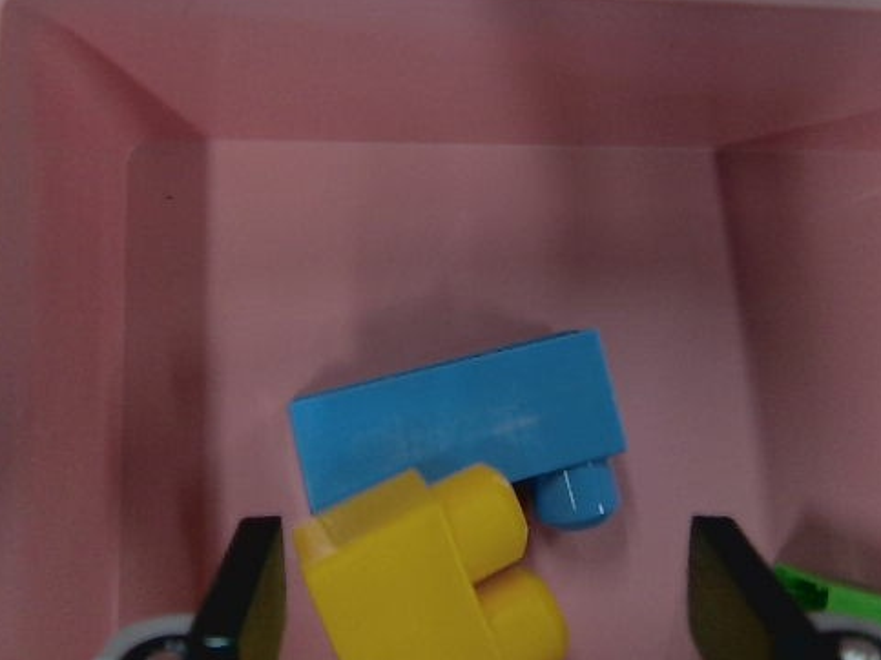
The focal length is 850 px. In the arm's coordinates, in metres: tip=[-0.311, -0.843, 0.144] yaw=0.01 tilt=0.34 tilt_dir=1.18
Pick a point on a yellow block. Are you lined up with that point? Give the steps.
Yellow block: at (394, 560)
Where the gripper would land: (437, 500)
Offset right in the picture ~ -0.013 m
Offset up in the picture ~ -0.016 m
Picture right, in the arm's axes = (cos(yaw), sin(yaw)) = (cos(0.01), sin(0.01)) = (1.000, 0.010)
Picture up, in the arm's axes = (-sin(yaw), cos(yaw)) = (-0.010, 1.000)
Move = offset right * picture right + offset up * picture up = -0.013 * (1.000, 0.010) + (-0.016) * (-0.010, 1.000) = (-0.013, -0.016) m
New position = tip + move = (-0.311, -0.843) + (-0.013, -0.016) = (-0.324, -0.859) m
Distance to move = sqrt((-0.013)**2 + (-0.016)**2) = 0.021 m
Lined up (within 0.02 m)? 0.021 >= 0.02, so no
